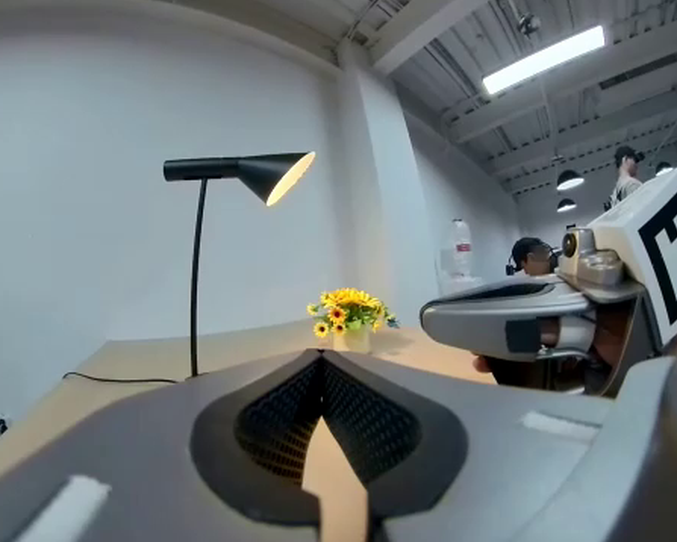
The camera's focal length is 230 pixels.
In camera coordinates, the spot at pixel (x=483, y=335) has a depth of 117 millimeters.
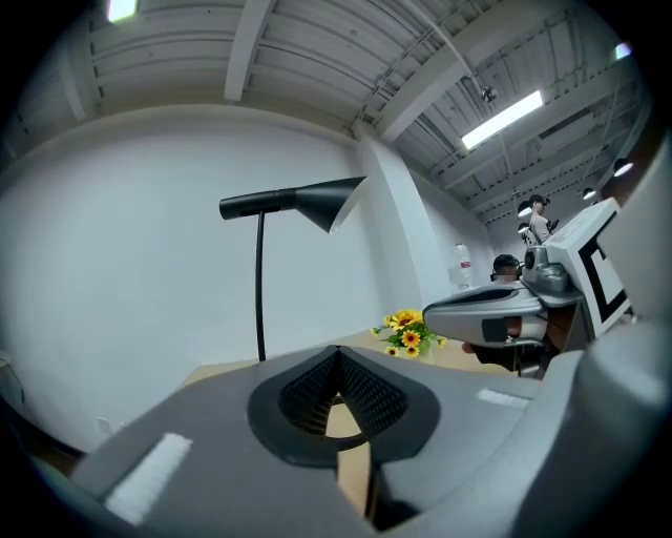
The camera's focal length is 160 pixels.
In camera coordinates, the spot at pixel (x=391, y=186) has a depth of 1232 millimeters.
